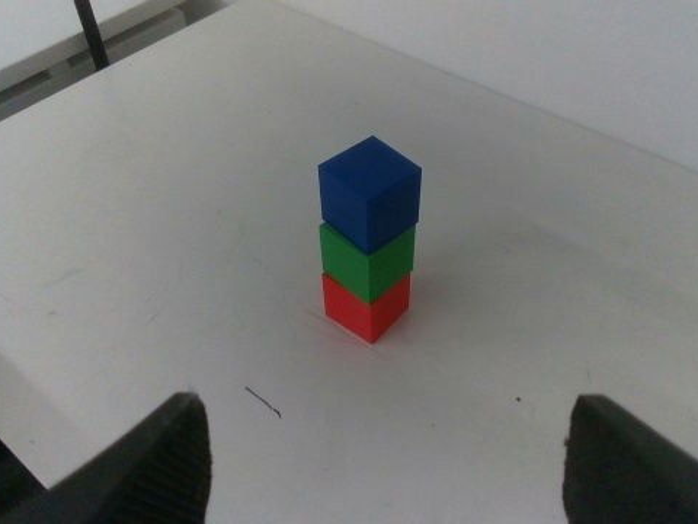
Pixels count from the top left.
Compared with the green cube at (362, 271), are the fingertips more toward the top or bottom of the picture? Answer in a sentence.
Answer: The fingertips are nearer the bottom of the picture than the green cube at (362, 271).
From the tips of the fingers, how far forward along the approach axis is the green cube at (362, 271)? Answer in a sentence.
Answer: Moving straight along its axis, the tool tip reaches the level of the green cube at (362, 271) after 33.0 centimetres.
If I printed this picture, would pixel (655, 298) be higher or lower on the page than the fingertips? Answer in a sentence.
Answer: In the picture, pixel (655, 298) appears higher than the fingertips.
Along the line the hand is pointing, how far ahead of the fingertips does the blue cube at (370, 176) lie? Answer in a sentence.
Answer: The approach-axis offset between the TCP and the blue cube at (370, 176) is 31.0 centimetres.
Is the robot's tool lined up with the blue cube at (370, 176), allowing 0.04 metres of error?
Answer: Yes.
